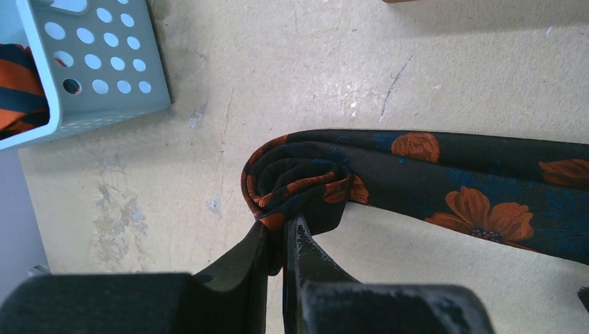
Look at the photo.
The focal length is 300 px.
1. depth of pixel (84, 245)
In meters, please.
0.366
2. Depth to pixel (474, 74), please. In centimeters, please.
13.7
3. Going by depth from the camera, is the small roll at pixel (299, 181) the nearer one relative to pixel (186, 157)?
Yes
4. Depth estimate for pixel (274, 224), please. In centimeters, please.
12.6
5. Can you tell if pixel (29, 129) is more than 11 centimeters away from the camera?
Yes
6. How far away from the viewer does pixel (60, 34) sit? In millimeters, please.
162
